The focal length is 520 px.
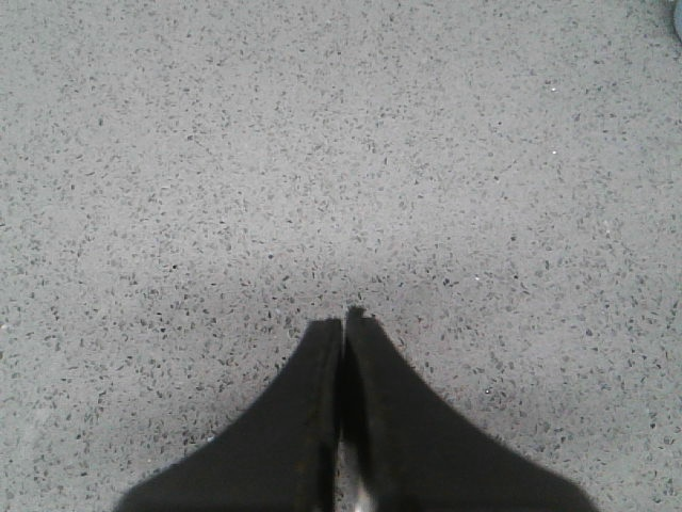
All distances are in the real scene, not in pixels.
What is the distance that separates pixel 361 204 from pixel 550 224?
9.4 cm

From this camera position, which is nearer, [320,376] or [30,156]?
[320,376]

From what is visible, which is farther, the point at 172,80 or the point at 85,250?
the point at 172,80

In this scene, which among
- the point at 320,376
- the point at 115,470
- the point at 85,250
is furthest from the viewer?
the point at 85,250

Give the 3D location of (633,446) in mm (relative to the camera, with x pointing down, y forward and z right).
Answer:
(93, 228, 126)

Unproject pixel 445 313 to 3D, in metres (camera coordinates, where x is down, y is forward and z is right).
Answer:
(0.038, 0.247, 0.049)

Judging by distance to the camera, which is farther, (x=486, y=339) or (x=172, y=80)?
(x=172, y=80)

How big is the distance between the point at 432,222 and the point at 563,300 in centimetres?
7.1

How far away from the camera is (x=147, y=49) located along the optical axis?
0.29 m

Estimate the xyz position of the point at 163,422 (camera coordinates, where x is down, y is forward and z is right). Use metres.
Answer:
(0.084, 0.231, -0.078)

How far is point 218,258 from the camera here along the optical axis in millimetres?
256

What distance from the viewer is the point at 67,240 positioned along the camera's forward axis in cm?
25.9

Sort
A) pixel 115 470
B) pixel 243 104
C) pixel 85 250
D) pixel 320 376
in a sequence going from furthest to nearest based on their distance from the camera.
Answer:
pixel 243 104, pixel 85 250, pixel 115 470, pixel 320 376

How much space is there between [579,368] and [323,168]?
0.507ft

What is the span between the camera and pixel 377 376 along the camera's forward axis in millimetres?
91

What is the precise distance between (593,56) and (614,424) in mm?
194

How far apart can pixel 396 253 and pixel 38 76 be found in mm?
219

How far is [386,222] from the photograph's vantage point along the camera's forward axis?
262 millimetres

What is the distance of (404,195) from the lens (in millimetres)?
267

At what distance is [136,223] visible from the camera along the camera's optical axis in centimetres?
26.2

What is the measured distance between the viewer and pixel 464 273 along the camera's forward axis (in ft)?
0.83

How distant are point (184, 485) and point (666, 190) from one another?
0.28 metres

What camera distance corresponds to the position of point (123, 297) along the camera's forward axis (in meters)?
0.25
